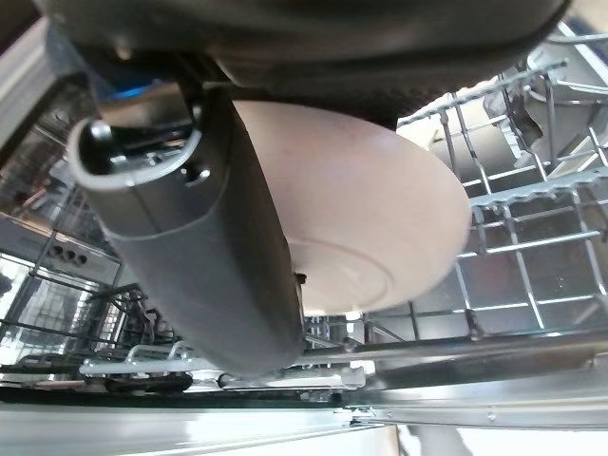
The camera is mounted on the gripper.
Q: What's the depth of the spot at (431, 275) in this frame?
A. 4.9cm
B. 2.9cm
C. 13.8cm
D. 8.2cm
A: C. 13.8cm
Q: From the camera, how far is the spot at (287, 102)?
A. 7.1cm
B. 12.3cm
A: A. 7.1cm
Q: Which is nearer to the camera, would you say: the spot at (274, 349) or the spot at (109, 215)?
A. the spot at (109, 215)
B. the spot at (274, 349)
A: A. the spot at (109, 215)
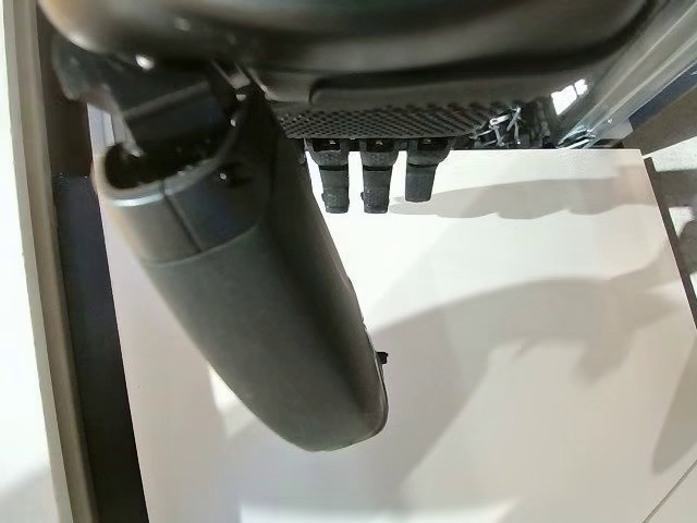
Q: What's the depth of the spot at (344, 87) in this frame?
A. 12.2cm
B. 8.1cm
C. 5.4cm
A: C. 5.4cm
Q: From the camera, how far is the spot at (356, 422)?
A. 8.5cm
B. 12.9cm
A: A. 8.5cm
Q: Which is nearer to the camera, would you say: the spot at (54, 446) or the spot at (173, 299)?
A. the spot at (54, 446)
B. the spot at (173, 299)
A: B. the spot at (173, 299)
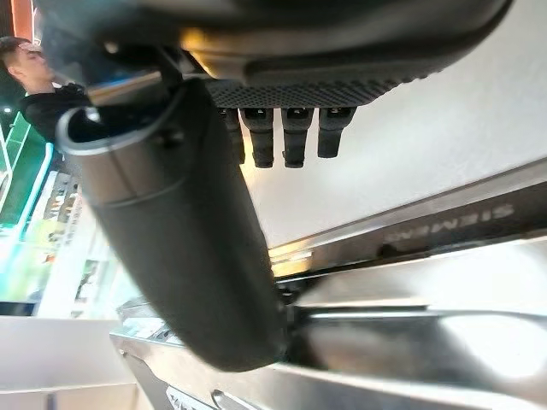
Q: What's the depth of the spot at (220, 347) in this frame?
A. 8.2cm
B. 1.8cm
C. 17.2cm
D. 3.9cm
A: A. 8.2cm
Q: From the camera, how far is the spot at (379, 360)?
A. 4.7cm
B. 42.3cm
C. 9.8cm
D. 20.4cm
A: C. 9.8cm
Q: Which is nearer to the camera, would you say: the spot at (152, 321) or the spot at (266, 355)?
A. the spot at (266, 355)
B. the spot at (152, 321)
A: A. the spot at (266, 355)
